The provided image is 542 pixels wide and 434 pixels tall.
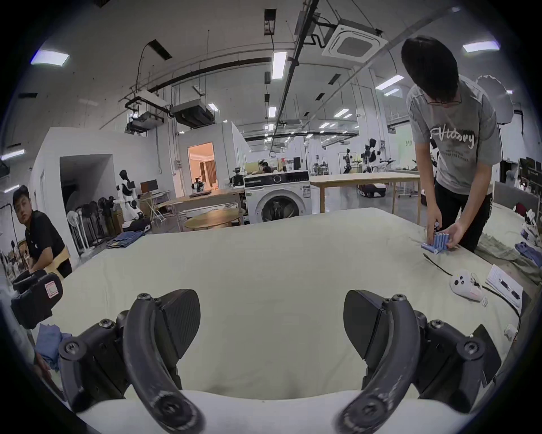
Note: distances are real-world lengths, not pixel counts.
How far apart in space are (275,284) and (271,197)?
104.2 centimetres

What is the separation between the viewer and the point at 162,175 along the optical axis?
5.061m

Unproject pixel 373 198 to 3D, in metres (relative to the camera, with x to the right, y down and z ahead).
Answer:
(2.710, -0.492, 3.692)

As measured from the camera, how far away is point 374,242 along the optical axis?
0.551m

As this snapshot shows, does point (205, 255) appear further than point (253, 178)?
No

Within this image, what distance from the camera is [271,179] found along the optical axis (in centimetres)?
135.2

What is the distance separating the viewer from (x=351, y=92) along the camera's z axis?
5.368m

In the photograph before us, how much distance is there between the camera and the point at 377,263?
0.426 metres

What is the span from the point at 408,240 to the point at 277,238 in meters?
0.590

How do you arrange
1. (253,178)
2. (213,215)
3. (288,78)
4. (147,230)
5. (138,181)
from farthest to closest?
1. (138,181)
2. (288,78)
3. (147,230)
4. (213,215)
5. (253,178)

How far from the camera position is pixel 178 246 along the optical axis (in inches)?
29.36

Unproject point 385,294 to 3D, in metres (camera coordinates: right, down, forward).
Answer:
(0.281, 0.190, 0.298)

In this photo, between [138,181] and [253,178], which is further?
[138,181]

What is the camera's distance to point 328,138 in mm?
6823

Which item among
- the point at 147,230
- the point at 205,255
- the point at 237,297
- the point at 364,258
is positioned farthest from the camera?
the point at 147,230

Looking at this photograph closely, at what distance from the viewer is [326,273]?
1.433 feet

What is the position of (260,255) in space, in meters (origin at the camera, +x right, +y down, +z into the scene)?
(-0.041, 0.144, 0.600)

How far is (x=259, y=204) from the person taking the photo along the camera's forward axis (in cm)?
141.6

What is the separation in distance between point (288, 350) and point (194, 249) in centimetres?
63.1

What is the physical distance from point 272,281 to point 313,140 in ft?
25.796

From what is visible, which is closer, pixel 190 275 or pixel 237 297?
pixel 237 297

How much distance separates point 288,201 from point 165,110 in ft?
18.740

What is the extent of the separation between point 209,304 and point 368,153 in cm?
460.5
